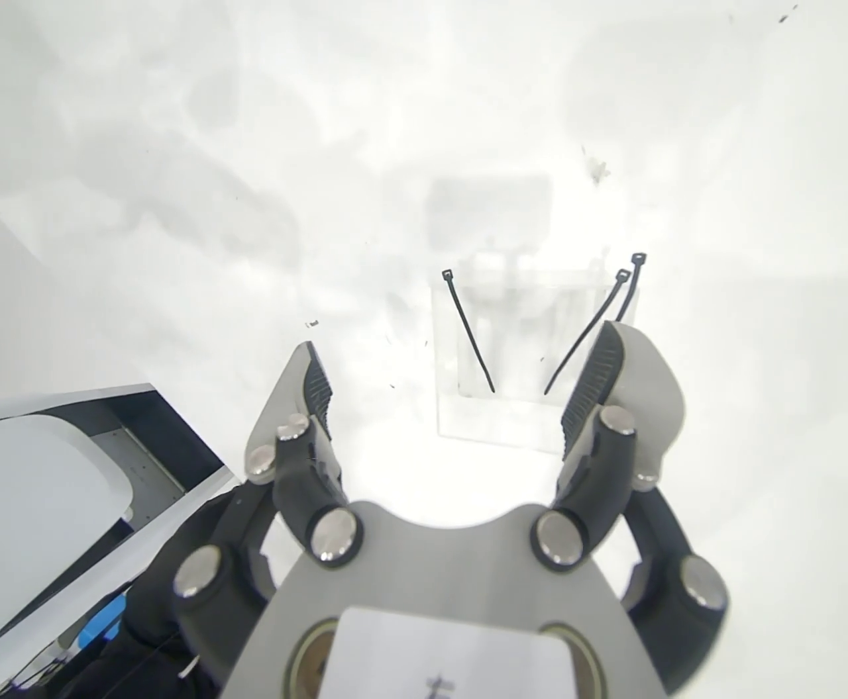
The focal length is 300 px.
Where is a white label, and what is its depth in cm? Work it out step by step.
Location: (440, 662)
Endpoints: (330, 653), (572, 653)
Apparent size = 572 − 330 = 242 px
True size ≈ 3.8 cm
Distance from the camera = focal length × true size ÷ apparent size = 300 × 3.8 ÷ 242 = 4.7 cm
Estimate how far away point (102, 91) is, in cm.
20.3
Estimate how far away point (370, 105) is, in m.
0.17
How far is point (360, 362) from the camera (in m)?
0.22
